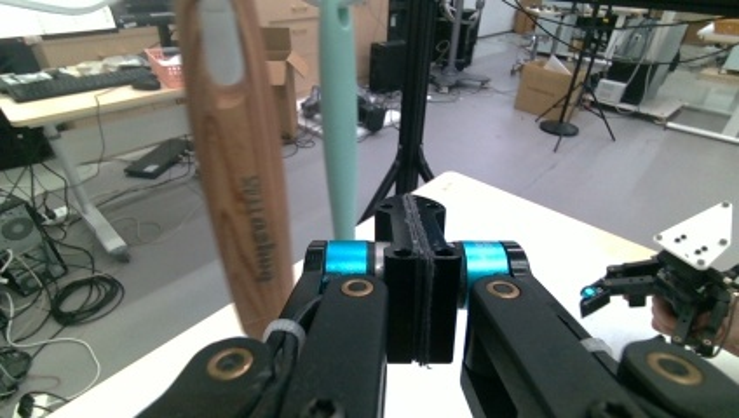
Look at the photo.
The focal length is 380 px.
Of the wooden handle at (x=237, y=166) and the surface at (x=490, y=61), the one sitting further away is the surface at (x=490, y=61).
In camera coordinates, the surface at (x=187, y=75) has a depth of 0.1 metres.
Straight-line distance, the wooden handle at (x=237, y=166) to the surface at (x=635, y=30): 4.0 metres.
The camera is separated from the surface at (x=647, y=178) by 2.2 metres.
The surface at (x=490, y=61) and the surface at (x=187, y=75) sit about 4.9 metres from each other.
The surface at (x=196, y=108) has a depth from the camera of 0.1 metres.
